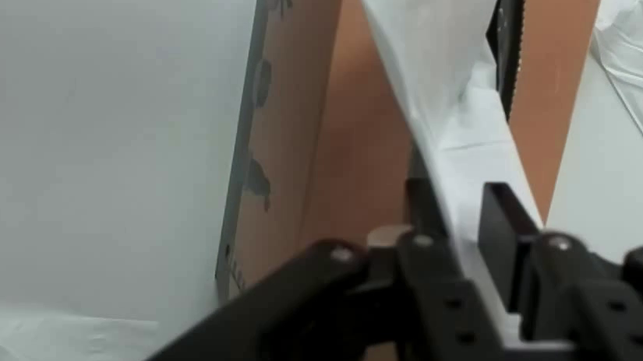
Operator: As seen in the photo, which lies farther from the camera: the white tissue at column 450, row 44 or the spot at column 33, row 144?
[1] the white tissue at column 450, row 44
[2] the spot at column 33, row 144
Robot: [2] the spot at column 33, row 144
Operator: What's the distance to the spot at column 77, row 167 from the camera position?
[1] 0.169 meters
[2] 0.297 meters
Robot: [2] 0.297 meters
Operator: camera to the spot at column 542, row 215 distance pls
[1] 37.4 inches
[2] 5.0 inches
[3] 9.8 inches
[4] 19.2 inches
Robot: [3] 9.8 inches
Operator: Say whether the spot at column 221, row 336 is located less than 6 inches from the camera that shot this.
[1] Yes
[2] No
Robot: [1] Yes
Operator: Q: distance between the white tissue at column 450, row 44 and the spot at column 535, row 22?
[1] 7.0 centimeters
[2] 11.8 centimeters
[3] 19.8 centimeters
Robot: [1] 7.0 centimeters
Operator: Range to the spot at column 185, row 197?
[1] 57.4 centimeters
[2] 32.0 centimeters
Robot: [2] 32.0 centimeters
